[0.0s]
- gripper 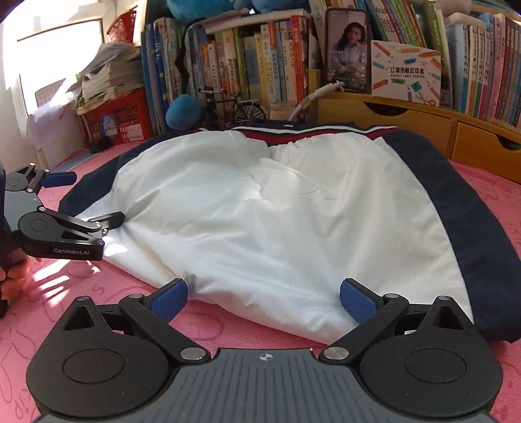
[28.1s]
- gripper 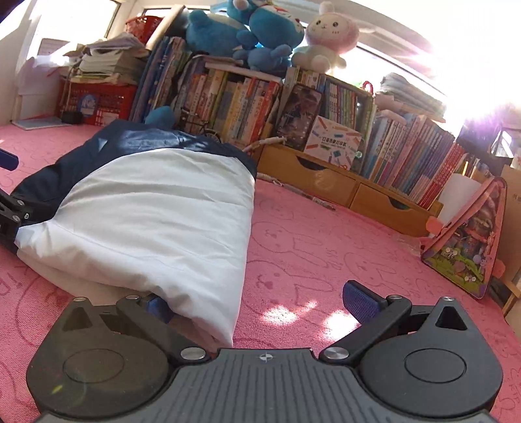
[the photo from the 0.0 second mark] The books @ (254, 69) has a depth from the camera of 15.6 inches.
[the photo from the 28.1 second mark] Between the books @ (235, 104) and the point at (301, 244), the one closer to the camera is the point at (301, 244).
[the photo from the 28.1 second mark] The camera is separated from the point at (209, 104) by 21.7 inches.
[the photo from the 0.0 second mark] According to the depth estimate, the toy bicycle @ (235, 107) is 17.2 inches from the camera.
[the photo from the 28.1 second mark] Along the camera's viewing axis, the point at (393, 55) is 21.7 inches out.
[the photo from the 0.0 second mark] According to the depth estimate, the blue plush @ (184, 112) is 17.4 inches from the camera.
